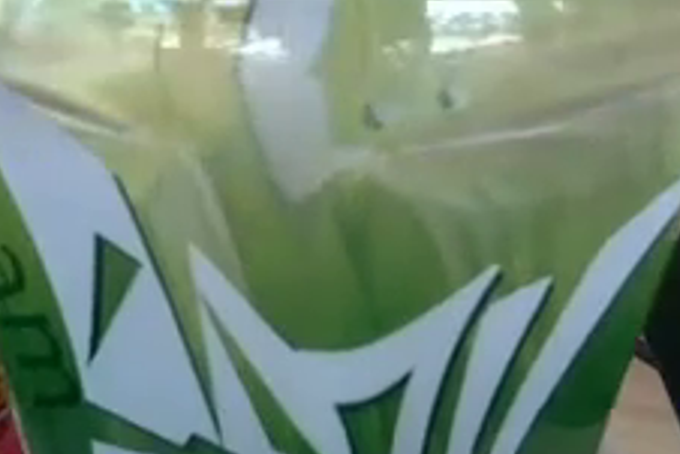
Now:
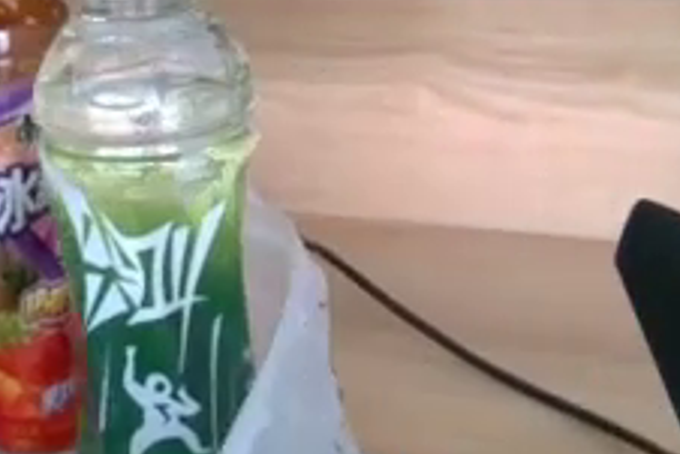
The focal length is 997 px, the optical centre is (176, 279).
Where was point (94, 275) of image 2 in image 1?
[133, 449]
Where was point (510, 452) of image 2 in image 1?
out of view
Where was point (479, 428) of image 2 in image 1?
out of view
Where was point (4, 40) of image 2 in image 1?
out of view
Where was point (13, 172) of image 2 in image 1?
out of view
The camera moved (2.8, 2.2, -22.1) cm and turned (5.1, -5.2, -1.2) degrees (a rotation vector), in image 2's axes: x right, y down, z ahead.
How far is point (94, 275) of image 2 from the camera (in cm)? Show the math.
In image 1: (133, 449)
Lens distortion: small
Corrected for the turn = (133, 449) rotated by (-5.1, 5.2, 1.2) degrees = (219, 542)
Disparity in y = 542 - 275 = 267 px
Pixels from centre = 542 - 279 = 263 px
Depth = (focal length * move down - pixels from centre * move ahead) / disparity = (997 * 2.2 - 263 * (-22.1)) / 267 = (2193.4 - (-5812.3)) / 267 = 8005.7 / 267 = 30.0 cm
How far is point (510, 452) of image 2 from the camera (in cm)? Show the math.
In image 1: out of view, so can't triangulate
Depth: about 39.0 cm
